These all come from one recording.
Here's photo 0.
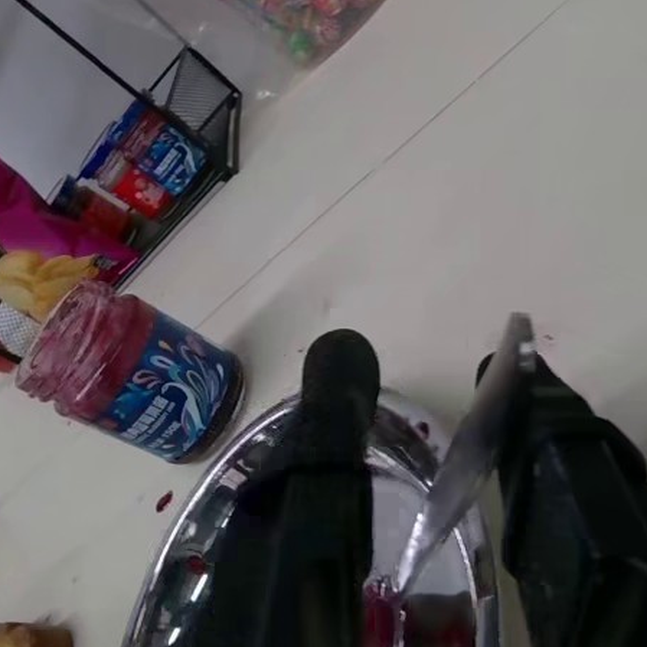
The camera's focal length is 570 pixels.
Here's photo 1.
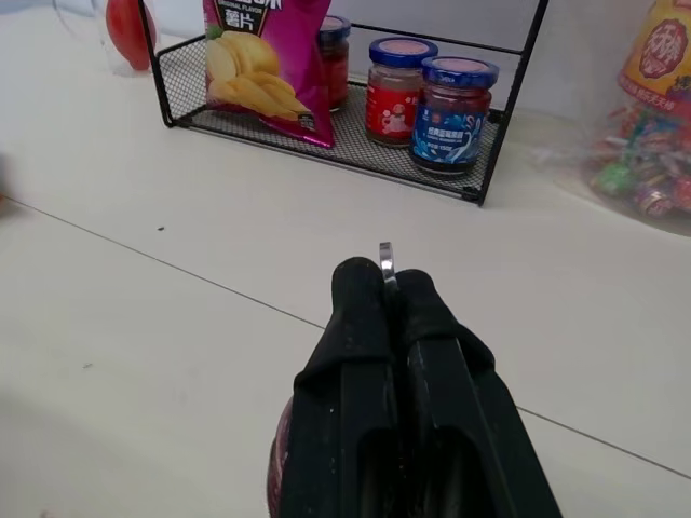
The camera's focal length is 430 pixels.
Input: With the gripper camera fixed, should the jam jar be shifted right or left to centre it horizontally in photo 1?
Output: left
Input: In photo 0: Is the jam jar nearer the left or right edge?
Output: left
